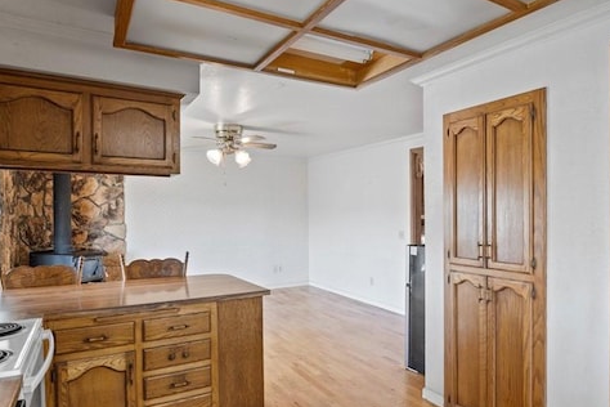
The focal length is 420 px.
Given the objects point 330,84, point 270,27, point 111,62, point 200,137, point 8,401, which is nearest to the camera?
point 8,401

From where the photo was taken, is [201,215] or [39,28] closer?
[39,28]

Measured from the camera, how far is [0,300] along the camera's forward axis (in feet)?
8.24

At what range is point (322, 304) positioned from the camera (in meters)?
6.31

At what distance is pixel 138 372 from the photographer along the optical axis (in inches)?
94.3

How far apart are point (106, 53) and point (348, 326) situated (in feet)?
12.7

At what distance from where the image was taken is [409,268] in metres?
3.71

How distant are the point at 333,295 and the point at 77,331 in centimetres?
508

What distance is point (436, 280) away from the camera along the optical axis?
117 inches

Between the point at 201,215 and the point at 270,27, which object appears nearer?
the point at 270,27

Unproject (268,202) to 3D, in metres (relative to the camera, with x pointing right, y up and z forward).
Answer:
(-0.64, 0.01, 7.66)

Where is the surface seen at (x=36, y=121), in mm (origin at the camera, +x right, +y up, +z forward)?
(-1523, 464, 2519)

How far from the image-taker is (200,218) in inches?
280

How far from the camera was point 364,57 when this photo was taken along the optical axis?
2767 millimetres

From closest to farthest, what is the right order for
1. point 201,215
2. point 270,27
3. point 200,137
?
point 270,27 < point 200,137 < point 201,215

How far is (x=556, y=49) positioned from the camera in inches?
87.8

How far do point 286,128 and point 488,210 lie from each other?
302cm

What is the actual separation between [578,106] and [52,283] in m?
3.44

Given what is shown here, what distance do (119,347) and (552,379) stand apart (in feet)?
7.75

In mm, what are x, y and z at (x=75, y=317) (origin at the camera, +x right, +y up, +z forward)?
(-1178, -588, 2242)

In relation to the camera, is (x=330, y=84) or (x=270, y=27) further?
(x=330, y=84)

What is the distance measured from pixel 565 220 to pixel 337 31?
5.08 ft

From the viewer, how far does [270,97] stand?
366 cm
